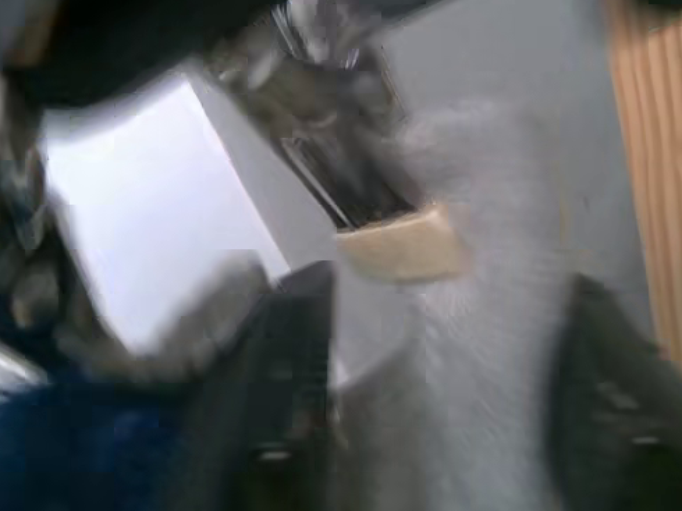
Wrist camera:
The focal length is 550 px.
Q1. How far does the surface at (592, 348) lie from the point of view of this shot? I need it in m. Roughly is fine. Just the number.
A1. 0.07

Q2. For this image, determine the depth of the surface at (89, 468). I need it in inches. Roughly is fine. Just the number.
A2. 3

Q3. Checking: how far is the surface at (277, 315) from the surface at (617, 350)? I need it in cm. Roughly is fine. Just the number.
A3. 5

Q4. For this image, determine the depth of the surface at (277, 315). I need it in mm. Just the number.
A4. 80

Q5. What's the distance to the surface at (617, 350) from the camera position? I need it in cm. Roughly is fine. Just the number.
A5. 7

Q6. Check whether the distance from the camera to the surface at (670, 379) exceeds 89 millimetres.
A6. No

